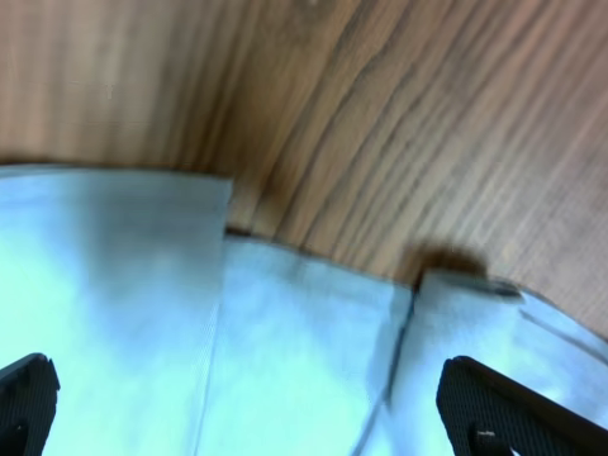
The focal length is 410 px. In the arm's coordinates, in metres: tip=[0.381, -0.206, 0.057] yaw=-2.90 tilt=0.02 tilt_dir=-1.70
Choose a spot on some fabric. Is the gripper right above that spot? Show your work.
Fabric: pixel (232, 348)
Going straight down, the gripper lands at: (246, 258)
Offset right in the picture ≈ -0.005 m
Offset up in the picture ≈ -0.042 m
Picture right, in the arm's axes = (cos(yaw), sin(yaw)) = (cos(-2.90), sin(-2.90)) = (-0.971, -0.239)
Picture up, in the arm's axes = (-sin(yaw), cos(yaw)) = (0.239, -0.971)
Move = offset right × picture right + offset up × picture up = -0.005 × (-0.971, -0.239) + (-0.042) × (0.239, -0.971) = (-0.005, 0.042) m
Goal = tip + move = (0.381, -0.206) + (-0.005, 0.042) = (0.376, -0.164) m
Distance to move = √((-0.005)² + 0.042²) = 0.042 m
Lined up (within 0.02 m)? 0.042 ≥ 0.02, so no
